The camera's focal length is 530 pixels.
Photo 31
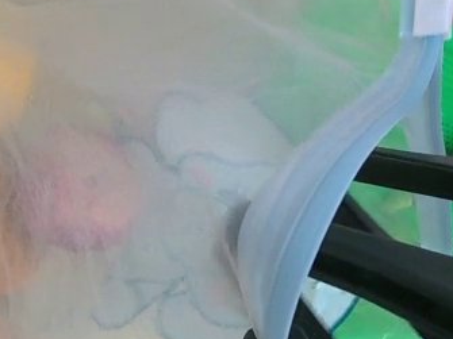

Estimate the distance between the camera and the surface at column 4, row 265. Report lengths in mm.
326 mm, roughly.

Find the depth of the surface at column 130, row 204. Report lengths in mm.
Maybe 368 mm.

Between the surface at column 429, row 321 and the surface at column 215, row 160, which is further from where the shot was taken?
The surface at column 215, row 160, it's more distant.

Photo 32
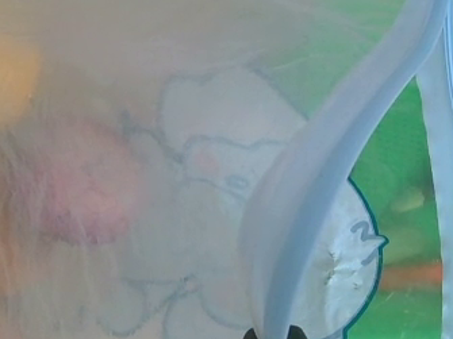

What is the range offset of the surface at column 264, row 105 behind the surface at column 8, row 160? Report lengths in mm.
Approximately 71 mm.

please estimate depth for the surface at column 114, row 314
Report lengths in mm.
I'd say 349 mm.

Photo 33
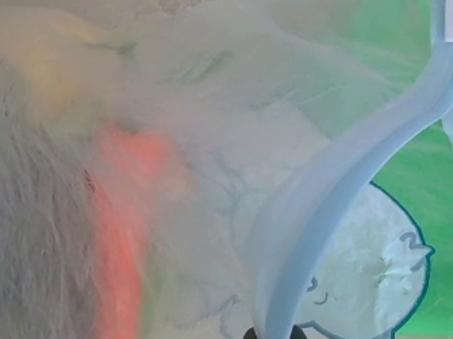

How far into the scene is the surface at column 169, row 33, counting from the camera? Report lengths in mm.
381 mm, roughly.

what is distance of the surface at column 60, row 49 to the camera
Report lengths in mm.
Roughly 340 mm.

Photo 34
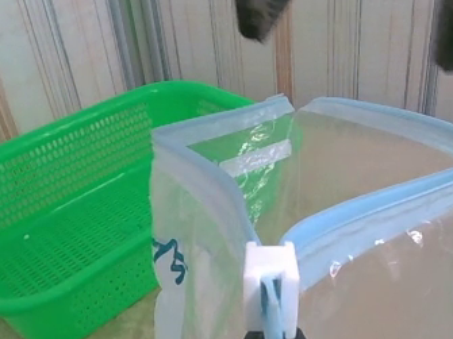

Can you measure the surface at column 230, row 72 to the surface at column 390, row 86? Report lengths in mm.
Somewhere around 263 mm.

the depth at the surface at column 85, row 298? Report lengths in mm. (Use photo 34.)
Somewhere near 450 mm.

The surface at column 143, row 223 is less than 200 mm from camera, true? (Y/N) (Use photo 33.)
N.

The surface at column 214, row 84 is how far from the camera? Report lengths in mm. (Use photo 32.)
That's 381 mm.

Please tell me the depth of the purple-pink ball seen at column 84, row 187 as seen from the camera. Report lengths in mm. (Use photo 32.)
The purple-pink ball seen at column 84, row 187 sits about 342 mm away.

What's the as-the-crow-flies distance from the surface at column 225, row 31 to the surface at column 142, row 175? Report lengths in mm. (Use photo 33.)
Around 128 mm.

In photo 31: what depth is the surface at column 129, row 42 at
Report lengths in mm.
That's 374 mm.

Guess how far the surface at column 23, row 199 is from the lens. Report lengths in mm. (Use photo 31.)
Depth: 333 mm.

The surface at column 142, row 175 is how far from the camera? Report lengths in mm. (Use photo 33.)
Its depth is about 345 mm.

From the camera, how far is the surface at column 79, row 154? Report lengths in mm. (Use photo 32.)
Depth: 341 mm.

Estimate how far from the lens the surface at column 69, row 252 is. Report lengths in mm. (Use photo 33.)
Its depth is about 328 mm.

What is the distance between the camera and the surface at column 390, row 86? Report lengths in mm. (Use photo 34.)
Estimated at 775 mm.

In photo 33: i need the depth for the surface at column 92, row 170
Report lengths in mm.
335 mm, roughly.

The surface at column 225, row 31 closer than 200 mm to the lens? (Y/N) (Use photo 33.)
N.

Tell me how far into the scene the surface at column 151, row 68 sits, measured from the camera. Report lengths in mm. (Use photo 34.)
Roughly 930 mm from the viewpoint.

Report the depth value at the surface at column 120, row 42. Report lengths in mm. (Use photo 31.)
The camera is 371 mm from the surface at column 120, row 42.

